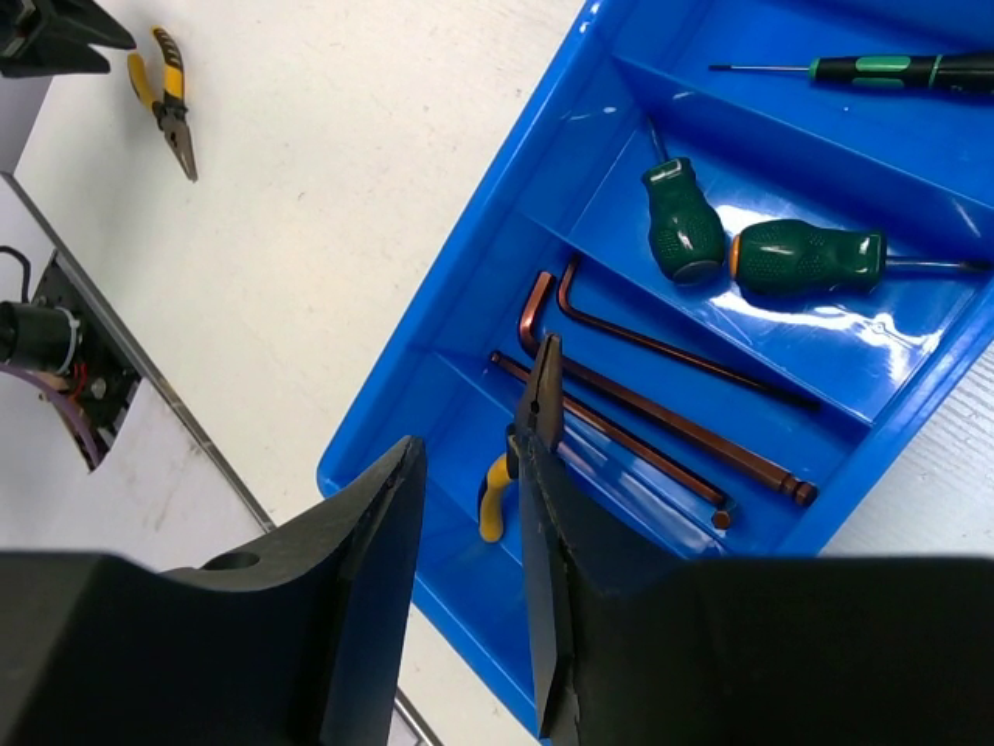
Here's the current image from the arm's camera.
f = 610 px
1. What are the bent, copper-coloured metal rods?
They are L-shaped hex keys, also known as Allen keys.
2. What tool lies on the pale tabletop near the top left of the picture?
A pair of needle-nose pliers
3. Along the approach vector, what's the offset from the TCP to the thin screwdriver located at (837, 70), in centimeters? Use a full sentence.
The fingertips would draw even with the thin screwdriver located at (837, 70) after a forward move of 20.1 centimetres.
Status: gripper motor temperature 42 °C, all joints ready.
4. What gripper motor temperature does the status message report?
The gripper motor temperature is reported as 42 °C.
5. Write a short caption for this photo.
Robot gripper over a blue tool tray
